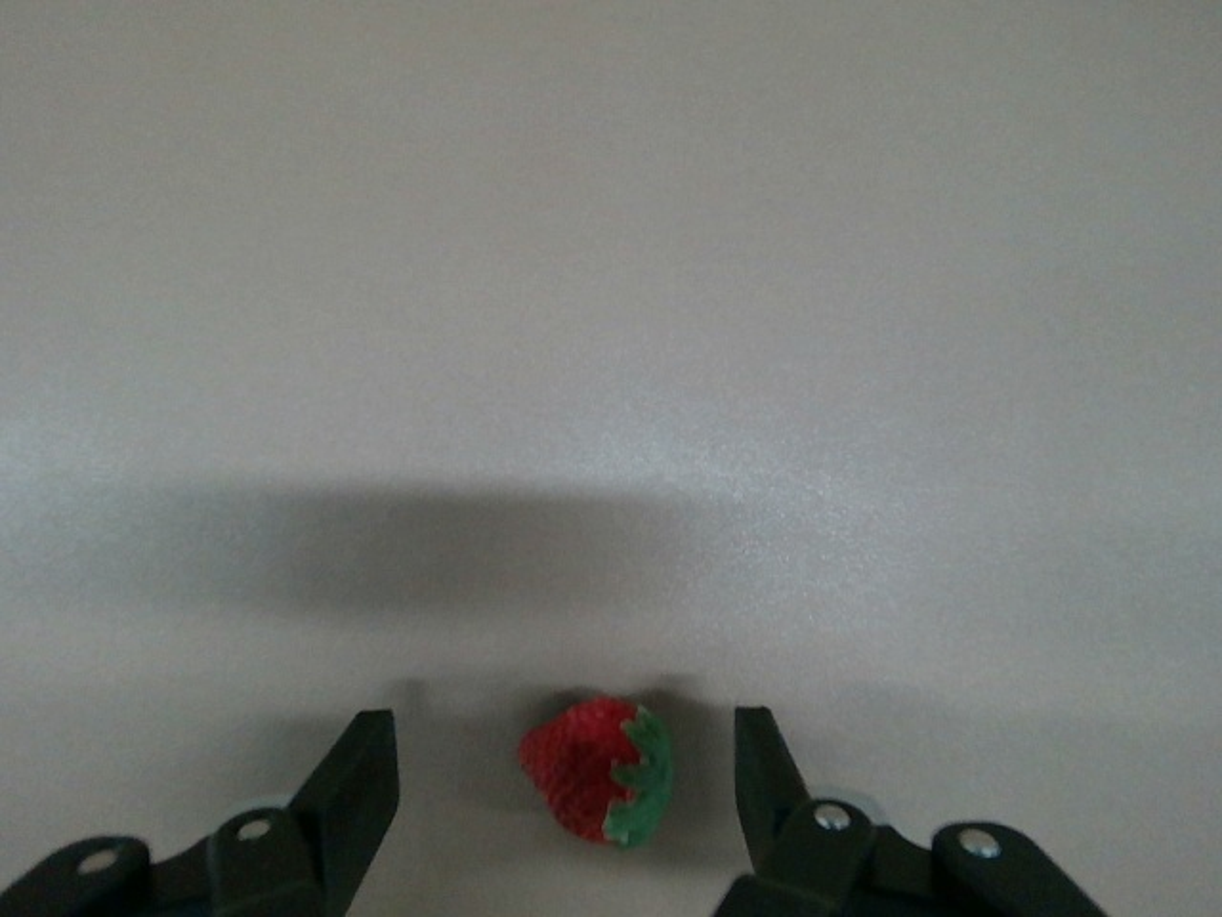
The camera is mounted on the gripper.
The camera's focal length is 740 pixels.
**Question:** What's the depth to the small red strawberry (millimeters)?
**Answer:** 171 mm

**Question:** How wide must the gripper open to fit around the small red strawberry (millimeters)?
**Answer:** 31 mm

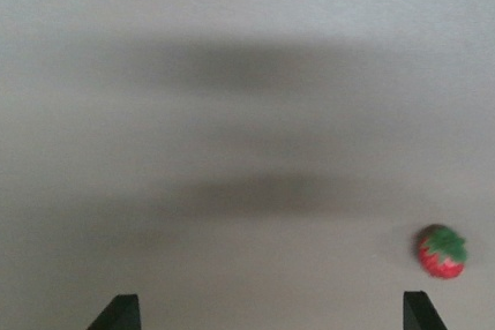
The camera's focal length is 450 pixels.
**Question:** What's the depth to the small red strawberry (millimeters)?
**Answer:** 289 mm

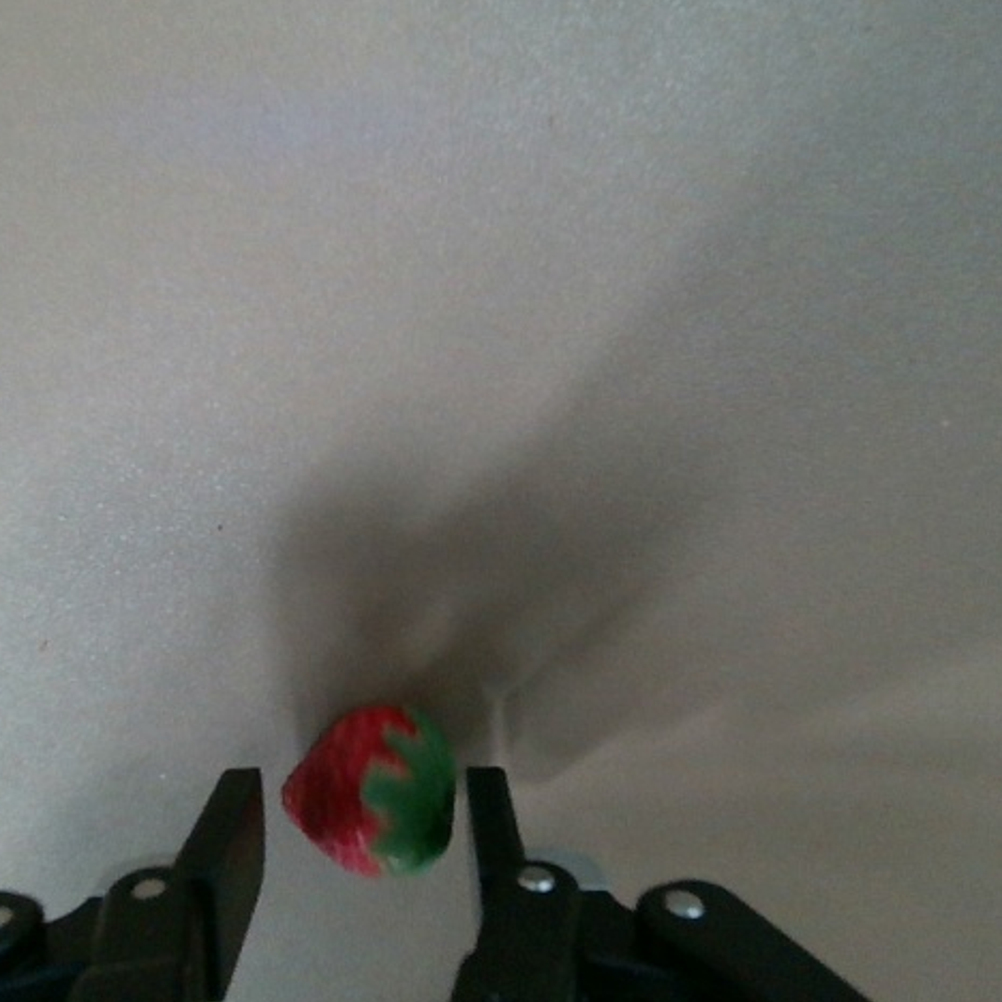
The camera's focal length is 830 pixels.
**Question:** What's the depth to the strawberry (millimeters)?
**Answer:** 150 mm

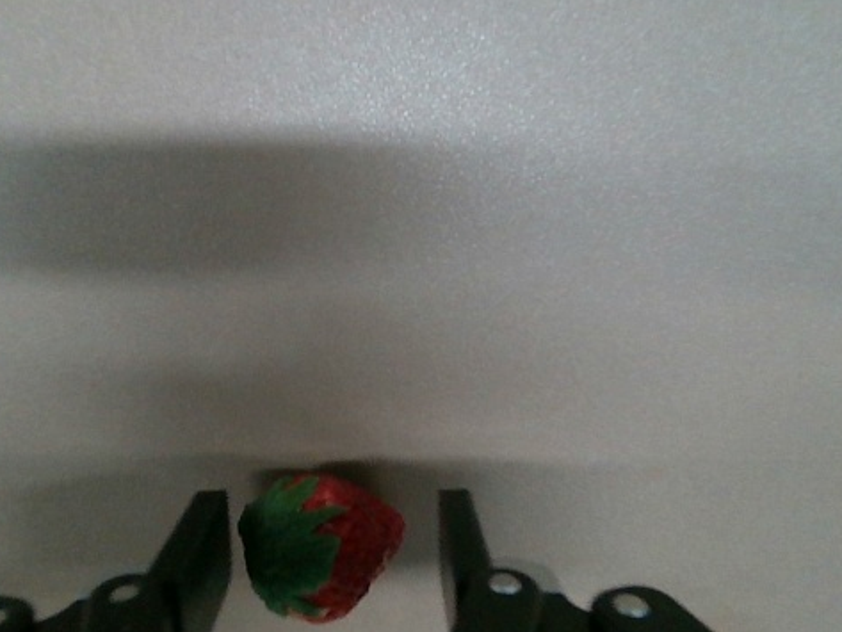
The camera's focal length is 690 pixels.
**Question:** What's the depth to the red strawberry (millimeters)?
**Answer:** 149 mm

